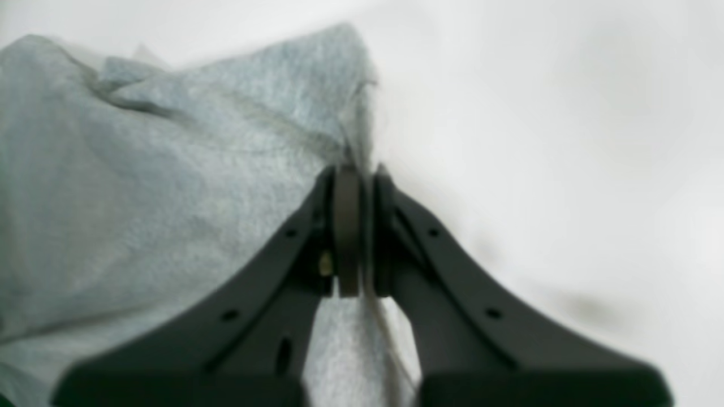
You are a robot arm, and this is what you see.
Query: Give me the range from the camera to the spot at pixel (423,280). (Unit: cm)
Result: 7.8 centimetres.
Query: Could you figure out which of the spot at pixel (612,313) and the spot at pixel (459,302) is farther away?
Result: The spot at pixel (612,313).
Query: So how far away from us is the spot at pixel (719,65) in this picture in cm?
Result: 13.0 centimetres.
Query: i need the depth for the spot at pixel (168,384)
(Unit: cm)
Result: 3.7 centimetres.
